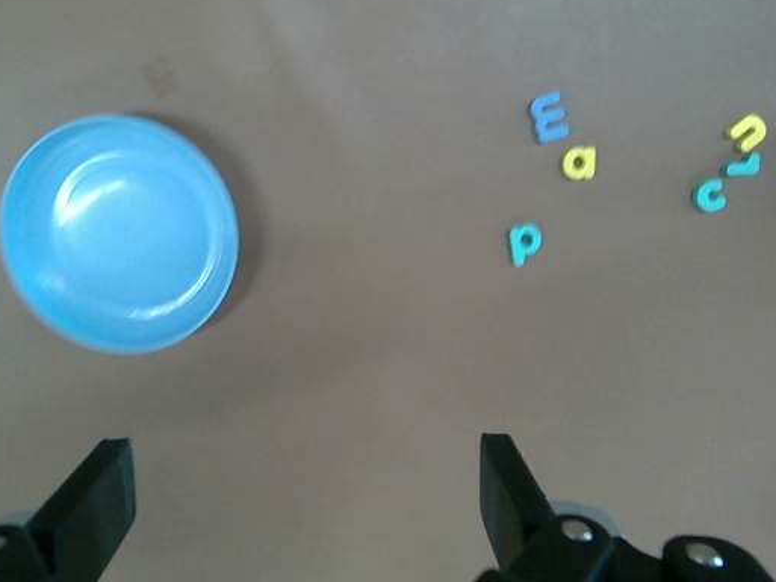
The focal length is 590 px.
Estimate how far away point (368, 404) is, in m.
0.528
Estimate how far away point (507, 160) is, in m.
0.481
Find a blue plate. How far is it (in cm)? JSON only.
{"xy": [118, 222], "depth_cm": 49.7}
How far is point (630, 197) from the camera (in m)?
0.483
